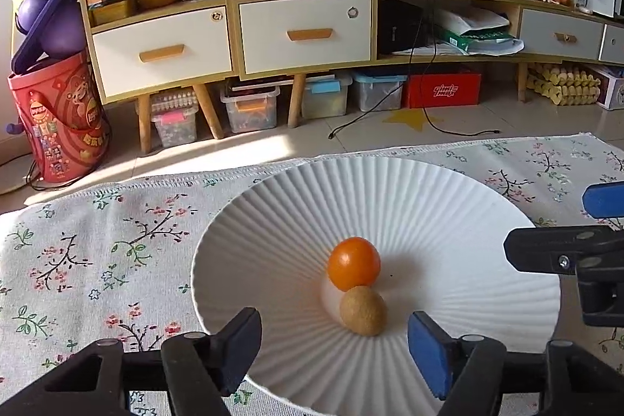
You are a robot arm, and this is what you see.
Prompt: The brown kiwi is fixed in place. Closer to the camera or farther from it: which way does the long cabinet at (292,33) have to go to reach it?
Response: closer

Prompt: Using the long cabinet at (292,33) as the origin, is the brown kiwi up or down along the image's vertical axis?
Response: down

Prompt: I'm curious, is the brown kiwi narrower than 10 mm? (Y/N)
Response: N

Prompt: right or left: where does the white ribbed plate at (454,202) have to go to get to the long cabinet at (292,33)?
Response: left

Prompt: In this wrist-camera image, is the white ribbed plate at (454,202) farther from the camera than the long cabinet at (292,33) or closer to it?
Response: closer

